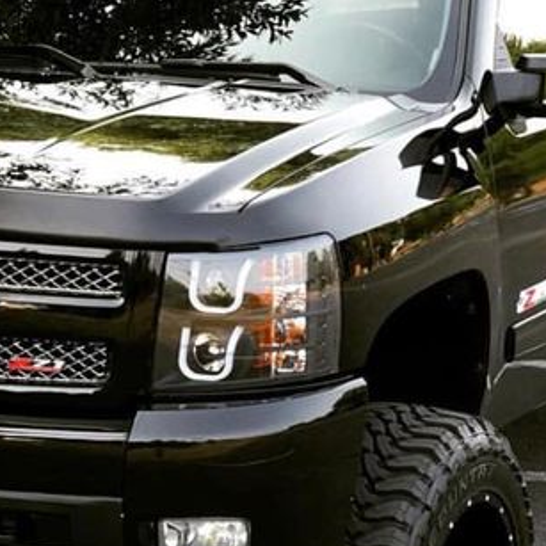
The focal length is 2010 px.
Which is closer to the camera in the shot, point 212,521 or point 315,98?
point 212,521

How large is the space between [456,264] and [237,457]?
0.95 metres

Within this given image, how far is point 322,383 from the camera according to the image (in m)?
3.97

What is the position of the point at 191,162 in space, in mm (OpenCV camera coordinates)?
(-163, -220, 4005)

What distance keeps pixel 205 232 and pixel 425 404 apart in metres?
1.25

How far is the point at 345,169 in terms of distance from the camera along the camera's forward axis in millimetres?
4137

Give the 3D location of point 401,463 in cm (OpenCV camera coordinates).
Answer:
(27, 40, 420)

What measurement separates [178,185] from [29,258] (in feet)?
1.05

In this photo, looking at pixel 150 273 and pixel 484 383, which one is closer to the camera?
pixel 150 273

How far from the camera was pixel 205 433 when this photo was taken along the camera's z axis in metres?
3.79

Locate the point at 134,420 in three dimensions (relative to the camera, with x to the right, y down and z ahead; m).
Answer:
(-0.26, 0.28, 3.80)

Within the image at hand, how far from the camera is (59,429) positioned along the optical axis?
3802 millimetres

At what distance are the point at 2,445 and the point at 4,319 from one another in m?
0.24

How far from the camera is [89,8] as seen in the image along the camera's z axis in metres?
5.27

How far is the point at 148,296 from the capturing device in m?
3.80

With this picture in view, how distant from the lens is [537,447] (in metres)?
7.61

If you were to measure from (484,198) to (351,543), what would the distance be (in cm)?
101

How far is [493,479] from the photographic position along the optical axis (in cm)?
446

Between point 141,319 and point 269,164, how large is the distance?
47 cm

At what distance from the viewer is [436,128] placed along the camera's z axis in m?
4.61

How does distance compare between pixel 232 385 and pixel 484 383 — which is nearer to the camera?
pixel 232 385
